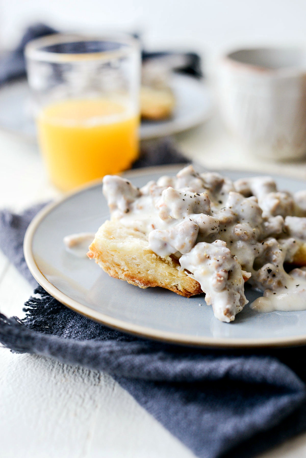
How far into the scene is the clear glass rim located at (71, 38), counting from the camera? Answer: 50.2 centimetres.
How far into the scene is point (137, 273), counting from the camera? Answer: 34.8 centimetres.
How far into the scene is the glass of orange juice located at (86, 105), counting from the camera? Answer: 48.3 centimetres.
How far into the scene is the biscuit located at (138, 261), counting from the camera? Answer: 34.8 centimetres.
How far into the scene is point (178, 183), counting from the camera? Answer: 36.6 centimetres.
